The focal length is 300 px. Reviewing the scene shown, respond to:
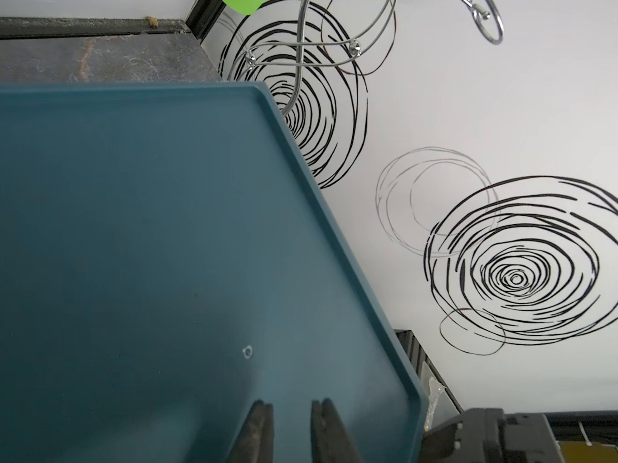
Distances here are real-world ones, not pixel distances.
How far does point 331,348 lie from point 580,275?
1.905 feet

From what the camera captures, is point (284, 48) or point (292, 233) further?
point (284, 48)

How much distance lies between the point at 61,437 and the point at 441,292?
2.171 ft

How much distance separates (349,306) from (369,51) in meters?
0.454

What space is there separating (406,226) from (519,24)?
1.031 feet

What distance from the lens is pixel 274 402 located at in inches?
4.32

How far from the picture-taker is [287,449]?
107 mm

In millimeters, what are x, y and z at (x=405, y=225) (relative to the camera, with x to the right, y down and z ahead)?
(184, -9, 600)

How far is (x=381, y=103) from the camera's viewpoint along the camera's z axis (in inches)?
20.51

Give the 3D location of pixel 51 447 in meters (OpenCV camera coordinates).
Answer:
(-0.057, 0.045, 0.062)

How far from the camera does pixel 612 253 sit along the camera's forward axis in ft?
1.625

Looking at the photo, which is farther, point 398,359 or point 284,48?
point 284,48

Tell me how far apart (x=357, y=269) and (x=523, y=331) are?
602 millimetres

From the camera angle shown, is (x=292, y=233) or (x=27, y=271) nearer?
(x=27, y=271)

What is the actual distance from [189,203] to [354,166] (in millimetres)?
502

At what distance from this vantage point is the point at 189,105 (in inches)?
5.11

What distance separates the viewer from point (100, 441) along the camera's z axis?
0.226ft

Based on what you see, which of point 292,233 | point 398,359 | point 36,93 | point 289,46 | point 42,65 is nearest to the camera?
point 36,93

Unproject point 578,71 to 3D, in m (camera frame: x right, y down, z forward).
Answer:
(0.342, -0.190, 0.415)

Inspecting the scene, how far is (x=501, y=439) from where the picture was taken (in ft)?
0.525

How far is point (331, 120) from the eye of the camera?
565 millimetres

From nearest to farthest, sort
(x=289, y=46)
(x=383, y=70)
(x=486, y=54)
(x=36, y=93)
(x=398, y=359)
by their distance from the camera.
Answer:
(x=36, y=93)
(x=398, y=359)
(x=486, y=54)
(x=383, y=70)
(x=289, y=46)

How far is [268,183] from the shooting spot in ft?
0.494
